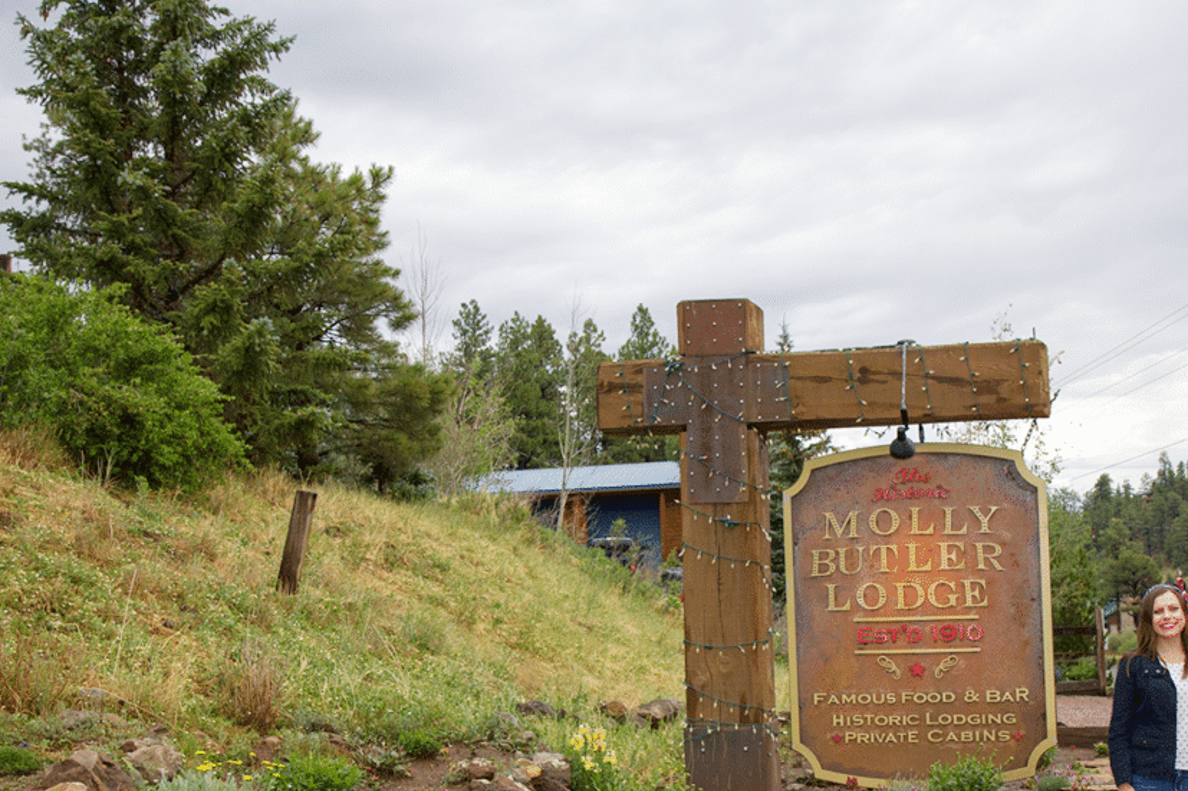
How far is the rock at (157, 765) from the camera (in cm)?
494.5
